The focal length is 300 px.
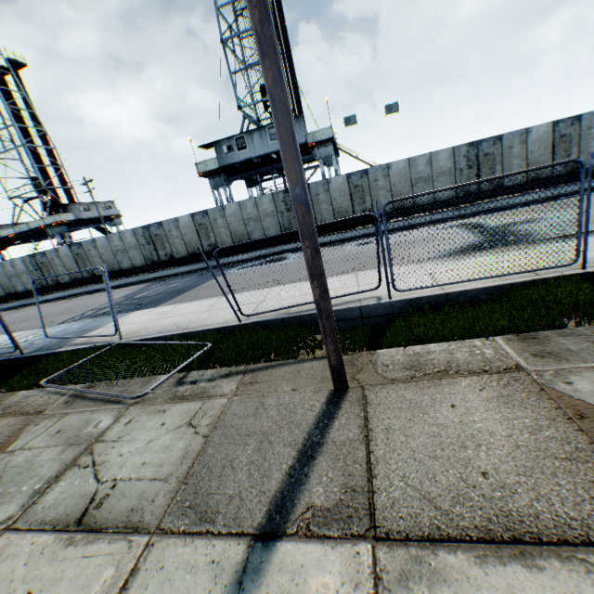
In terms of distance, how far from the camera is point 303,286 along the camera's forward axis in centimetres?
954

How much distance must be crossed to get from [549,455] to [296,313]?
17.7 ft

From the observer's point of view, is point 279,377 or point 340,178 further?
point 340,178

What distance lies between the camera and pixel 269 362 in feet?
18.9

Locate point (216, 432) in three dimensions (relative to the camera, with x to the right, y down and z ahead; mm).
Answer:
(-1071, 1802, 3963)

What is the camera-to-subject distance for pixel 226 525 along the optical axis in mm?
2729

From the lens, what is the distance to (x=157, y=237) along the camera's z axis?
21984 mm

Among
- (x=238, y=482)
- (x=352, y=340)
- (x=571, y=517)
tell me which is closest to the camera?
(x=571, y=517)

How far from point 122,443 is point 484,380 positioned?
493 centimetres

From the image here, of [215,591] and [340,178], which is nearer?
[215,591]

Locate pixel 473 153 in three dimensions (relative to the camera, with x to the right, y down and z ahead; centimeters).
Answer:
(1008, -818, 1694)

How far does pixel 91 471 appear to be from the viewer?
3.80m

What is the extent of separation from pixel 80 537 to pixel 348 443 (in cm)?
286

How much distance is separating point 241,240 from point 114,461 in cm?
1825

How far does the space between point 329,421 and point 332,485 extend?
0.85 metres

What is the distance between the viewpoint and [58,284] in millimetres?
24969

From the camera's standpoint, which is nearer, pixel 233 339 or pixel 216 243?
pixel 233 339

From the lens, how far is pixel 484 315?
5219 millimetres

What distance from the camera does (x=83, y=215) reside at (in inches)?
1385

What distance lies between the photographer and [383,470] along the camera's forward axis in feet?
9.48

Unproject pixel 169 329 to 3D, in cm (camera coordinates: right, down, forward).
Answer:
(-369, 93, 859)

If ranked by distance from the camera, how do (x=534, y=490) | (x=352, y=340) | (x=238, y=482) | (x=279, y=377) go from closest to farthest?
(x=534, y=490) < (x=238, y=482) < (x=279, y=377) < (x=352, y=340)

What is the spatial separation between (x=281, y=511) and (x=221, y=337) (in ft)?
15.6
